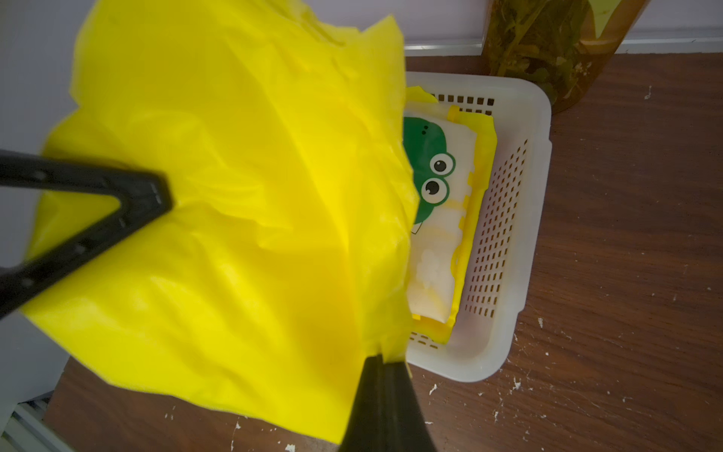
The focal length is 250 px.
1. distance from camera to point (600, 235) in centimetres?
around 29.0 cm
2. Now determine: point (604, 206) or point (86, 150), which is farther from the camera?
point (604, 206)
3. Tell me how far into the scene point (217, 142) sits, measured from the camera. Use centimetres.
around 10.5 cm
